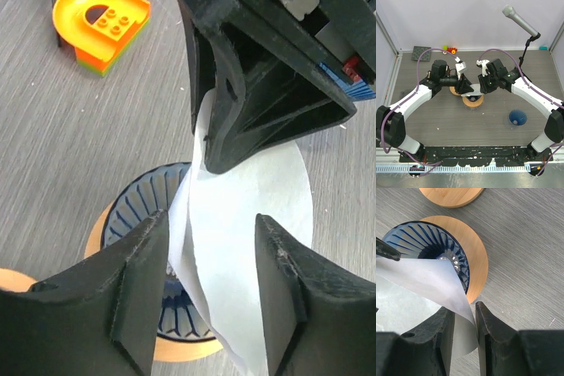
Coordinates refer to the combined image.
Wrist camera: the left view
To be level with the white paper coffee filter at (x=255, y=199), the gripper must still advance 3cm.
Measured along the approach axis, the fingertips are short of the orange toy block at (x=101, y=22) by 28cm.
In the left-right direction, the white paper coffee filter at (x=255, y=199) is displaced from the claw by 2cm to the right.
